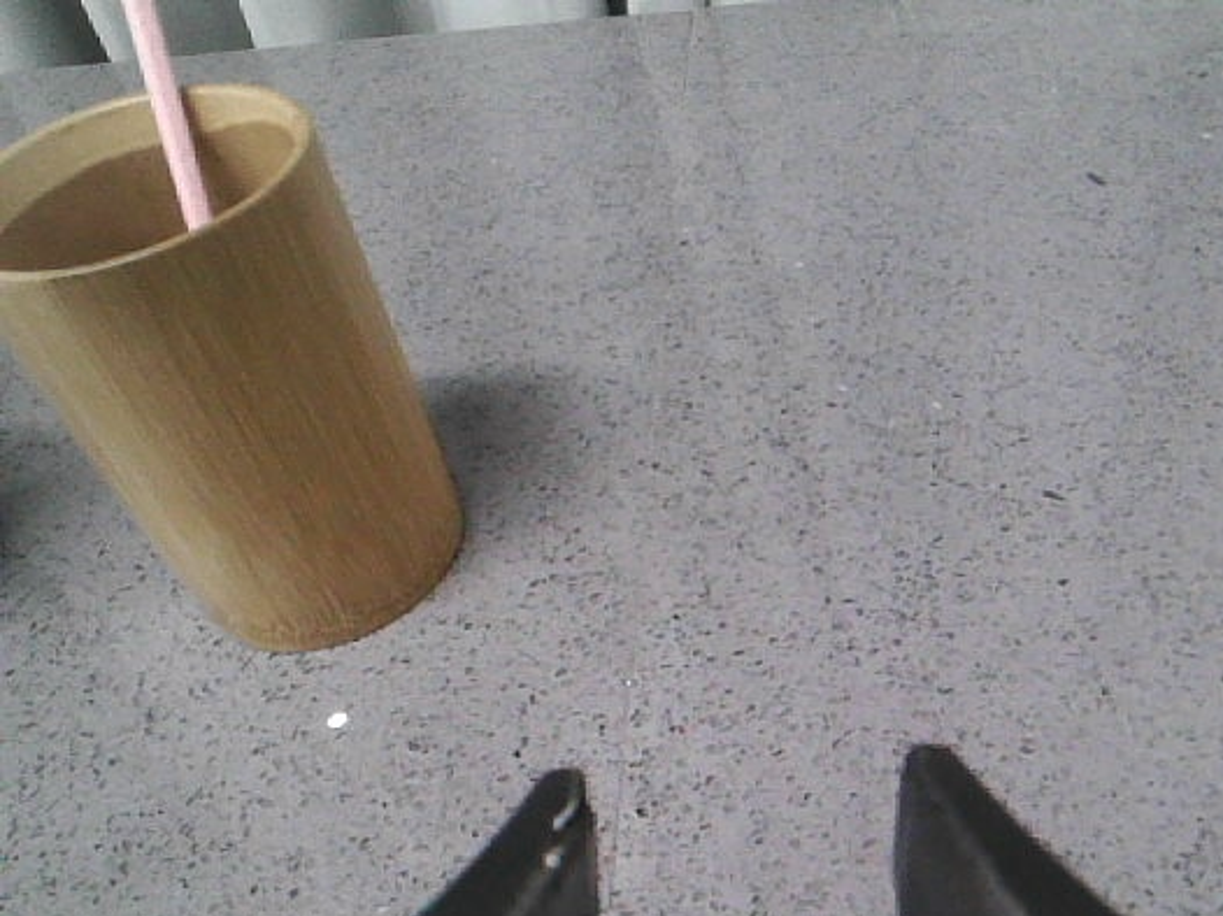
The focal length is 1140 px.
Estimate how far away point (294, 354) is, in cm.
26.0
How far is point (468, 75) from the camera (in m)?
0.56
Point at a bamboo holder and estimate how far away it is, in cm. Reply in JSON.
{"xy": [224, 366], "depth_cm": 25.1}
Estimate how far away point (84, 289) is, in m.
0.23
